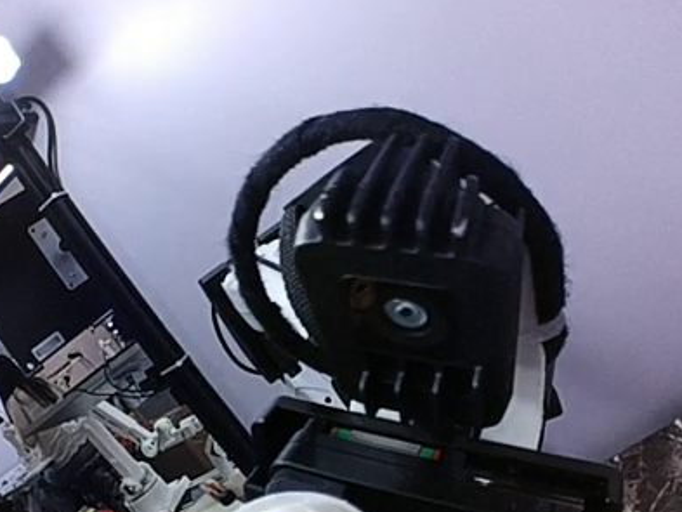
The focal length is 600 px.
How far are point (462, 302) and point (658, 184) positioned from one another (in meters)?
0.60

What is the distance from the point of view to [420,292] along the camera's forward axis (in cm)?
9.3

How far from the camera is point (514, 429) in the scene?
0.15m

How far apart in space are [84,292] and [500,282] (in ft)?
2.67

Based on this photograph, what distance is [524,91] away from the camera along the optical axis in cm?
58.1

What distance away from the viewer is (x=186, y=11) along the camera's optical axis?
23.60 inches

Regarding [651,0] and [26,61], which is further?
[26,61]

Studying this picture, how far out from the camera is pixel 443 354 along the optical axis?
0.10m

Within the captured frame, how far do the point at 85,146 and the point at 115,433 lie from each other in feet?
2.56

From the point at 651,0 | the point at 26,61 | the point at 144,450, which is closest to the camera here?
the point at 651,0

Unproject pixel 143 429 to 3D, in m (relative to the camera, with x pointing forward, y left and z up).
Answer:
(1.172, 0.418, -0.364)

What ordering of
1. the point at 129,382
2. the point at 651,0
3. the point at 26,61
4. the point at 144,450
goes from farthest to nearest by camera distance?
1. the point at 144,450
2. the point at 129,382
3. the point at 26,61
4. the point at 651,0

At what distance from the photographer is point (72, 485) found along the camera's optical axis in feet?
9.59

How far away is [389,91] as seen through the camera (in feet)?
1.96

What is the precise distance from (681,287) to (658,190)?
0.11 m

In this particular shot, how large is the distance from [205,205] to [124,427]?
0.74 m

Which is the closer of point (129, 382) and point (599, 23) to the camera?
point (599, 23)

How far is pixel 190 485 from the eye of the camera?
1.26 metres

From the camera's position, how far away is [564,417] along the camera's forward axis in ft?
2.15

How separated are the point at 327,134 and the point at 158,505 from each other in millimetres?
1257

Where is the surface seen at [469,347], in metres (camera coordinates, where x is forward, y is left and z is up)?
(0.099, -0.022, -0.015)

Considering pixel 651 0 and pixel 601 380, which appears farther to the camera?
pixel 601 380

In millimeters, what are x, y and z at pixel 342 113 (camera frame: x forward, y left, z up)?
(108, -1, 26)
